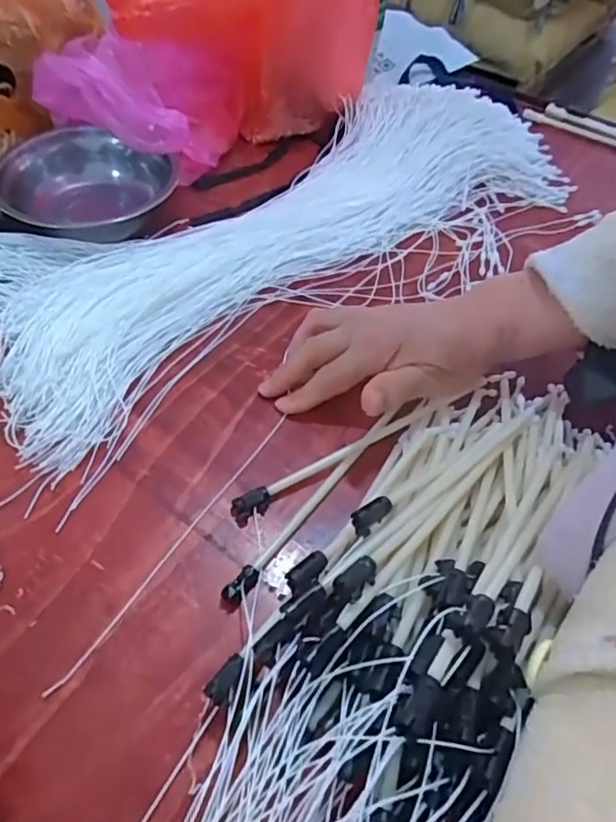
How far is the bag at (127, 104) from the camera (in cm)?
56.9
